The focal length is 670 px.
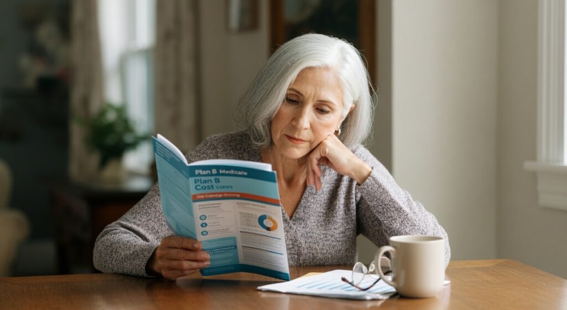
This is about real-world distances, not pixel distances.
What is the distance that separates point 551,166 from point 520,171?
10.4 inches

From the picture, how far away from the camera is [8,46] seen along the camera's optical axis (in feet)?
18.4

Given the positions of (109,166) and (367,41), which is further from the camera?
(109,166)

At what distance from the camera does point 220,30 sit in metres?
4.18

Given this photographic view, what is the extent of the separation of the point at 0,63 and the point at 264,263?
16.2 feet

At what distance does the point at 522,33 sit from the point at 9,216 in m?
2.97

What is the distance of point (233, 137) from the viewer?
1.84 meters

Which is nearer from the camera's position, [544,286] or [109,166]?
[544,286]

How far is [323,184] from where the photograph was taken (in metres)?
1.77

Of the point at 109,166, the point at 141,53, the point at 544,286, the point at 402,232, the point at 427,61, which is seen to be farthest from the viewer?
the point at 141,53

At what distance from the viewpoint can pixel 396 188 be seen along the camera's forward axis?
5.49 ft

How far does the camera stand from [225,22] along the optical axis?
4.16m

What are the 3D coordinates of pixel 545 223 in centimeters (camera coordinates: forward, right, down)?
(210, 82, 21)

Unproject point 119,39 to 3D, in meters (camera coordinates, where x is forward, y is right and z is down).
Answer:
(5.30, -1.30, -0.91)

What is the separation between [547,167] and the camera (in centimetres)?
201

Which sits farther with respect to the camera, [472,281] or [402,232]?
[402,232]

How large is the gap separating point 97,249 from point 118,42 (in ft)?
13.2

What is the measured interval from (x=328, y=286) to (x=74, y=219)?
2.70m

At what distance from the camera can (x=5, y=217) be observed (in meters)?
3.81

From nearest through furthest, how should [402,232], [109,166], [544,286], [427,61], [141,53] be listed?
[544,286] < [402,232] < [427,61] < [109,166] < [141,53]

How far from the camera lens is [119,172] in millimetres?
4086

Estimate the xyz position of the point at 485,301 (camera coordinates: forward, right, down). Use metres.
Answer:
(1.17, 0.35, 0.26)

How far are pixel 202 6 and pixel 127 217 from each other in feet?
9.20
